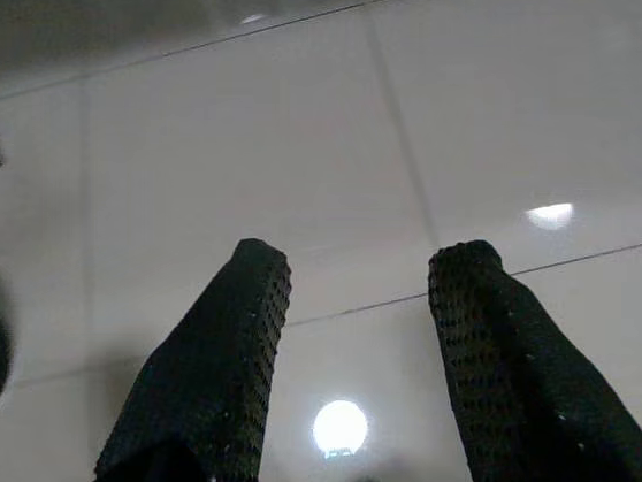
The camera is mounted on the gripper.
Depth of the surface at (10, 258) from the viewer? 0.848 m.
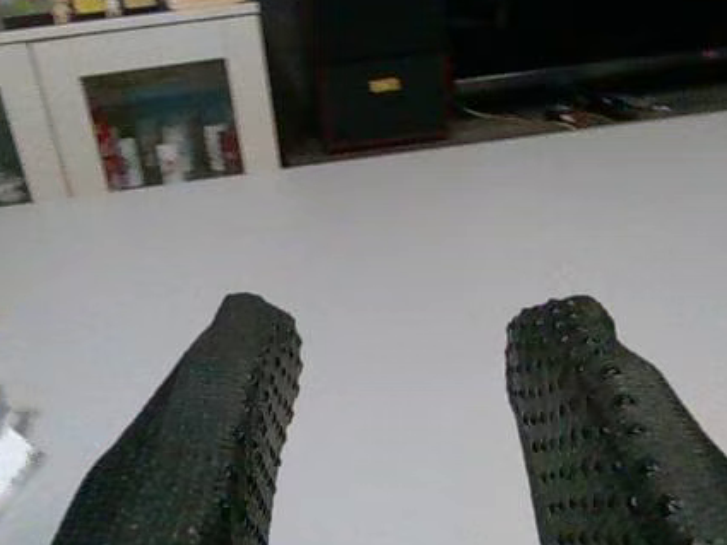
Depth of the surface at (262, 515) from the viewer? 0.078 m.
